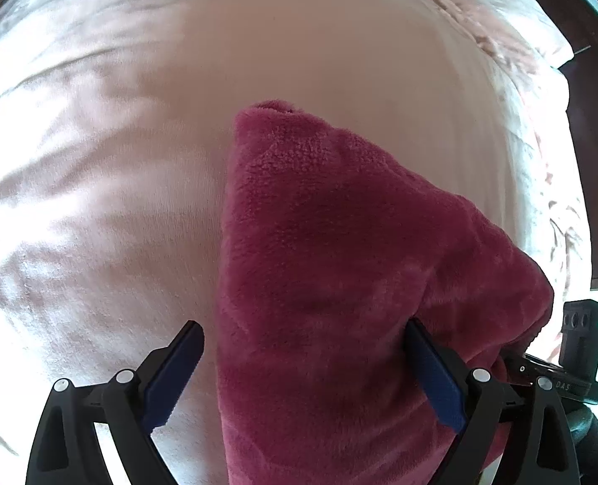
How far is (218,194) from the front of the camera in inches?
5.52

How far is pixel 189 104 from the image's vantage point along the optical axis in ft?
0.468

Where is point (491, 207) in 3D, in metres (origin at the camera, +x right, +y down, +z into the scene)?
(0.215, -0.040, 0.228)

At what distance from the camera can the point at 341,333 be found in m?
0.095

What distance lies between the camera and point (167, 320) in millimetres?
122

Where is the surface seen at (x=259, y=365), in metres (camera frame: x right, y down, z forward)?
(-0.016, 0.049, 0.094)

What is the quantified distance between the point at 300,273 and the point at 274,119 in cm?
6.4

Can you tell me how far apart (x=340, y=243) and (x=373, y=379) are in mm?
62

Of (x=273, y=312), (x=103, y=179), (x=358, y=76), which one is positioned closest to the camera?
(x=273, y=312)

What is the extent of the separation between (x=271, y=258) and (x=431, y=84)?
27.7cm

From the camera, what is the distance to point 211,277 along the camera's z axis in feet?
0.432

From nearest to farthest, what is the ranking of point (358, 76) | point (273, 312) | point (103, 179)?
point (273, 312) → point (103, 179) → point (358, 76)

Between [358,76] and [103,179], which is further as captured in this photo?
[358,76]

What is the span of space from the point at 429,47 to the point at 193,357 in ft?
1.344

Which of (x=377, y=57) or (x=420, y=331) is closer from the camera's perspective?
(x=420, y=331)

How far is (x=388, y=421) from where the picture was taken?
93 mm

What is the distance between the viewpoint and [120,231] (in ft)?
0.386

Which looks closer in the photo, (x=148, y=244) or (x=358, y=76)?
(x=148, y=244)

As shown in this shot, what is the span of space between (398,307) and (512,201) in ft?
0.990

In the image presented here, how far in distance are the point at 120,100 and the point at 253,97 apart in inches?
3.85

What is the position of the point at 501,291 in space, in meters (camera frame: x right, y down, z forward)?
(0.118, 0.028, 0.115)

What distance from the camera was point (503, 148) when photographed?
26.8cm

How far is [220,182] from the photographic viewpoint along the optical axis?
5.59 inches
